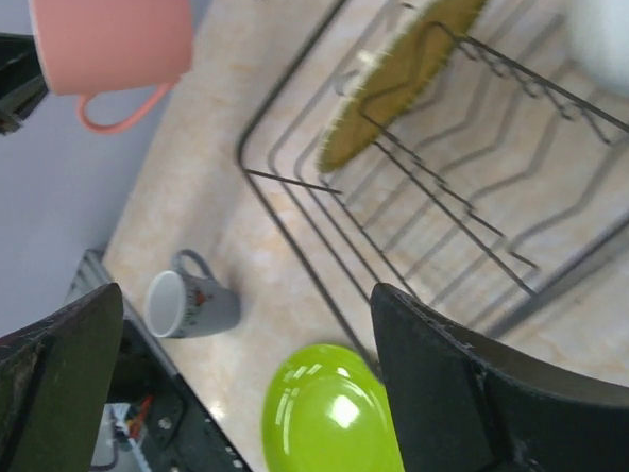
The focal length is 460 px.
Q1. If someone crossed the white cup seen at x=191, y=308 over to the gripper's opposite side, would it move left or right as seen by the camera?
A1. right

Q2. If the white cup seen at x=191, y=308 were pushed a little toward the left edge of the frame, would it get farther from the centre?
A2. yes

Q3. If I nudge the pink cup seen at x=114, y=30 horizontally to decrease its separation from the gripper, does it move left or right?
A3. right

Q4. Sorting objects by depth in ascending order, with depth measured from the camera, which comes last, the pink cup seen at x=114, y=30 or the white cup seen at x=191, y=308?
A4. the white cup

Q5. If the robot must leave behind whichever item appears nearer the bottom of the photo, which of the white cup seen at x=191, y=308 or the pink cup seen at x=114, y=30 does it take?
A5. the pink cup

